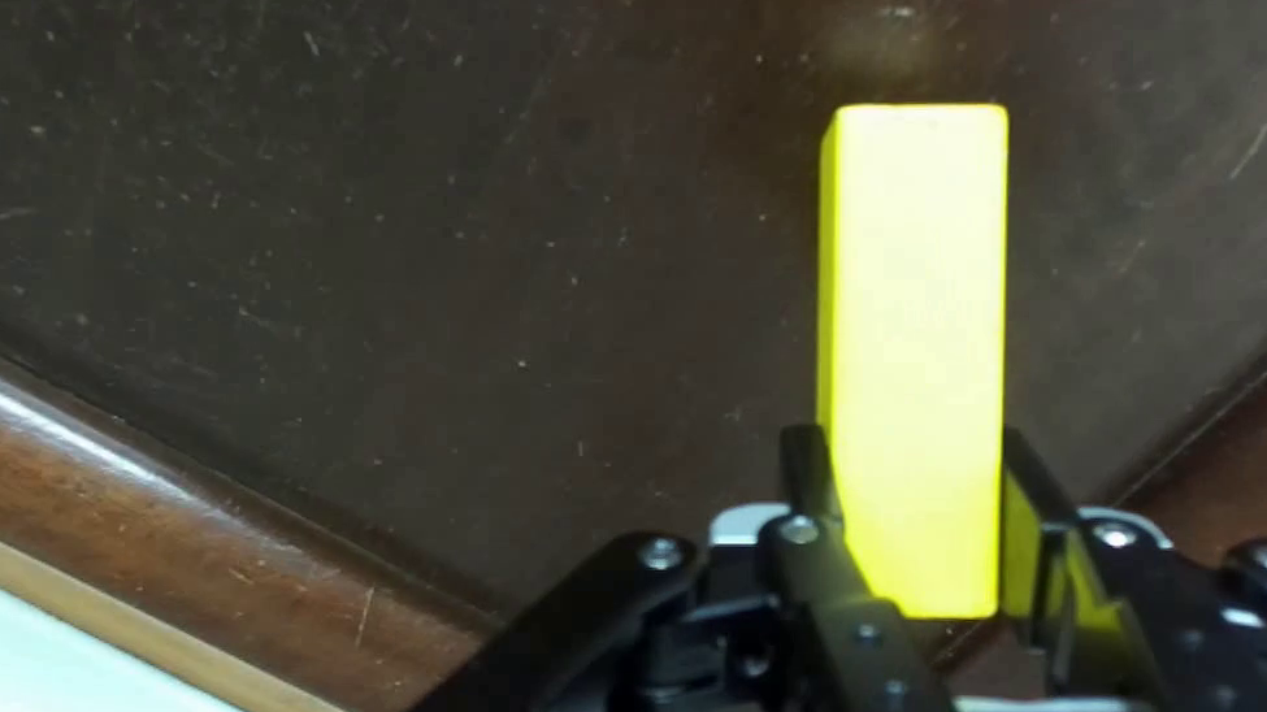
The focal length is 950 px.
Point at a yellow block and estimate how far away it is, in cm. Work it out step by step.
Pixel: (910, 361)
Edge pixels: (819, 359), (1002, 361)
Size in pixels = √((1002 − 819)² + (361 − 359)²) = 183 px
Real size ≈ 2.9 cm
Distance = focal length × real size ÷ size in pixels = 950 × 2.9 ÷ 183 = 15.1 cm
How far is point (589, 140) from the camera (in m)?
0.214
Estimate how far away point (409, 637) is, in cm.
27.2
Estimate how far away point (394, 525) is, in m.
0.275
